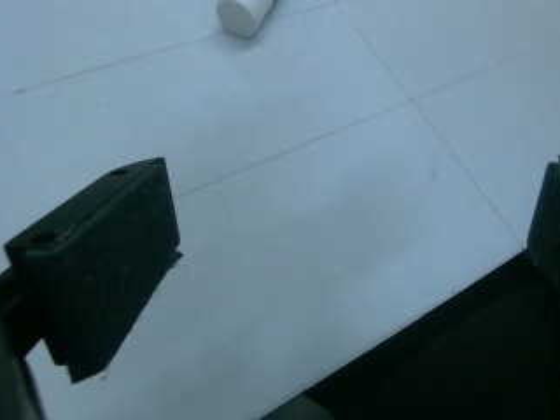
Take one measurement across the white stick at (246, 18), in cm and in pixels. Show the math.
Actual size ≈ 2.6 cm
Edge pixels: (219, 18), (263, 18)
Size in pixels = 263 - 219 = 44 px
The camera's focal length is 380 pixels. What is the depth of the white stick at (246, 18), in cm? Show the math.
Distance = focal length × actual size / size in pixels = 380 × 2.6 / 44 = 22.5 cm
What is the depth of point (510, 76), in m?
0.255
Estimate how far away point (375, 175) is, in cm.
20.8
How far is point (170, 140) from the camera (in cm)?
19.8
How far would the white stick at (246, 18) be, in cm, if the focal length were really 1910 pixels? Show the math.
Distance = focal length × actual size / size in pixels = 1910 × 2.6 / 44 = 112.9 cm
